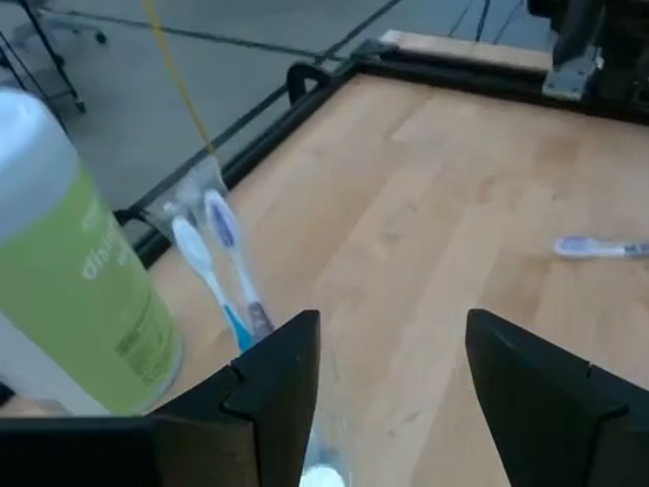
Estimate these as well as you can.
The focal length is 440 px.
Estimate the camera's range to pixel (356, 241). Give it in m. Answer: Around 0.438m
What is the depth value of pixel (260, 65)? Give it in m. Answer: Around 2.835m
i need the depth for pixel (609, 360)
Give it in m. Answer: Around 0.320m
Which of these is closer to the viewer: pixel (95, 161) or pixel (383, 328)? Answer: Pixel (383, 328)
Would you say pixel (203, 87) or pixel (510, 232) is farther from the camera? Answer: Pixel (203, 87)
